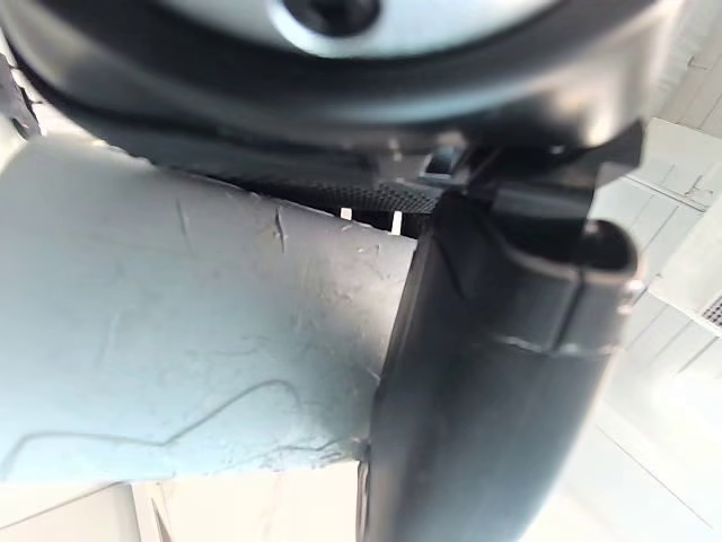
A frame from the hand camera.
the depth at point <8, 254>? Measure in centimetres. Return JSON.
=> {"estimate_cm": 6.4}
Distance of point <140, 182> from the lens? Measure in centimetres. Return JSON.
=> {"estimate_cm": 7.2}
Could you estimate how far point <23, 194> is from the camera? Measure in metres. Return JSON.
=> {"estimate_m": 0.064}
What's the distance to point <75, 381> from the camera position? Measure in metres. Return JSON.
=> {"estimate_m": 0.065}
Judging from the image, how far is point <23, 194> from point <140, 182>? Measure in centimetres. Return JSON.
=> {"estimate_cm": 2.0}
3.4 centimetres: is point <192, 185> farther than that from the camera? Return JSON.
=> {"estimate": true}
